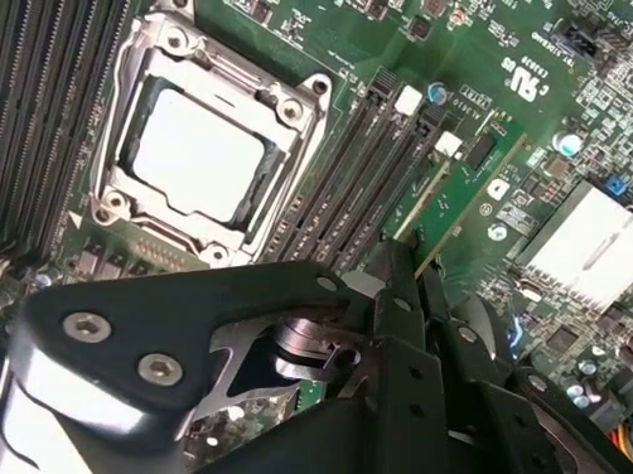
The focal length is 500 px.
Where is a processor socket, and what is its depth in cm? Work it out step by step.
Position in the image: (209, 145)
Endpoints: (111, 107), (297, 182)
Apparent size = sqrt((297 - 111)**2 + (182 - 107)**2) = 201 px
Physical size ~ 7.6 cm
Depth = focal length * physical size / apparent size = 500 * 7.6 / 201 = 18.9 cm
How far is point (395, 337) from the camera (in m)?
0.108
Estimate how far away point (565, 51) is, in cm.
18.0
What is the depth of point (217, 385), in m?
0.096
